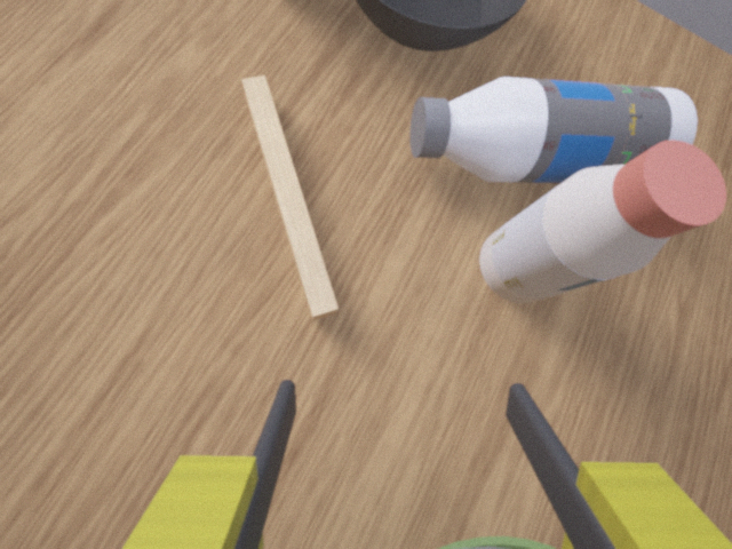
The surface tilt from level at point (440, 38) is 71 degrees.
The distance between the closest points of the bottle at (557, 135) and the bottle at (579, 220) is 1.9 cm.
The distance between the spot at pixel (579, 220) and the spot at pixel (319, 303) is 11.6 cm.
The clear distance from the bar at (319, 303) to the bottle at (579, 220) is 8.6 cm.
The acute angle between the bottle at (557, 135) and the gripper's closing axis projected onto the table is 4 degrees.
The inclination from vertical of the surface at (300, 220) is 90 degrees.
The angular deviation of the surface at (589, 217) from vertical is 26 degrees.
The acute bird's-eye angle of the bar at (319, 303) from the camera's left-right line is 72 degrees.
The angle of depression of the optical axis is 74 degrees.
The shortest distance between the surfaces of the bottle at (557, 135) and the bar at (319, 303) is 6.4 cm.
